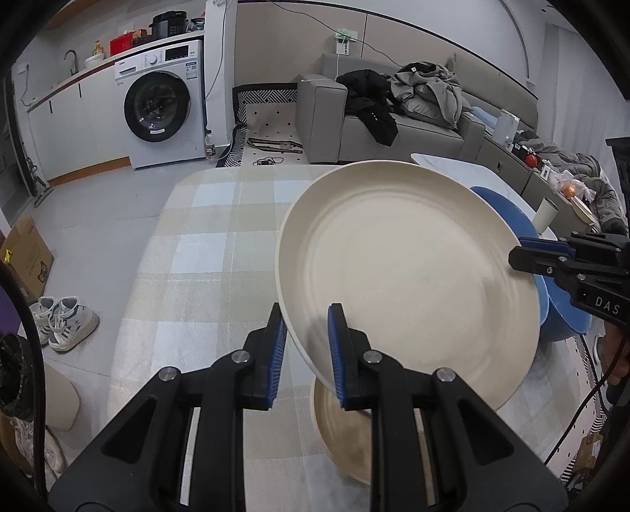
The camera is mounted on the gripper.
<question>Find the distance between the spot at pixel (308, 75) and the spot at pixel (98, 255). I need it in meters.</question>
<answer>Approximately 2.418 m.</answer>
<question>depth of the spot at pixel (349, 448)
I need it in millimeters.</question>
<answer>Approximately 199 mm.</answer>
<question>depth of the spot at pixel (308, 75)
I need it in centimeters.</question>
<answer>Approximately 196.5 cm.</answer>
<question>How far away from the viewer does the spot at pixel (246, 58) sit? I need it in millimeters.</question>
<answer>Approximately 1858 mm.</answer>
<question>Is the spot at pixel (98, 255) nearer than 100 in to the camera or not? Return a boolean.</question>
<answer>True</answer>
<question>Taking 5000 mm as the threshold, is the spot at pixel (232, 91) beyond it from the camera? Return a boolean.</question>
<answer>False</answer>
